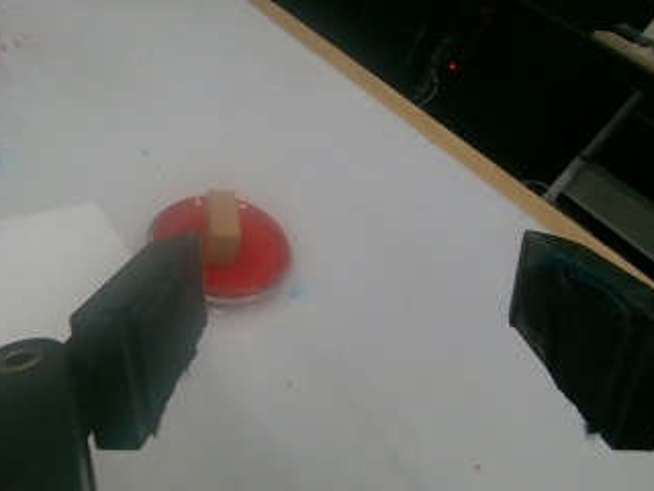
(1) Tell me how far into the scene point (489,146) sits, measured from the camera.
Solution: 184.6 centimeters
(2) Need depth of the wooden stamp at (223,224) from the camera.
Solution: 22.3 centimeters
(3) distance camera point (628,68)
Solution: 101.0 centimeters
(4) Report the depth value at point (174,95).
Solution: 36.5 centimeters
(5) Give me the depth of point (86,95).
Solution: 32.6 centimeters
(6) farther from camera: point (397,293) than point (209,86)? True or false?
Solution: False
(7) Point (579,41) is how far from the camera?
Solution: 105.0 centimeters
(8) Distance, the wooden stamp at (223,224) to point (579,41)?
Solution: 115.4 centimeters
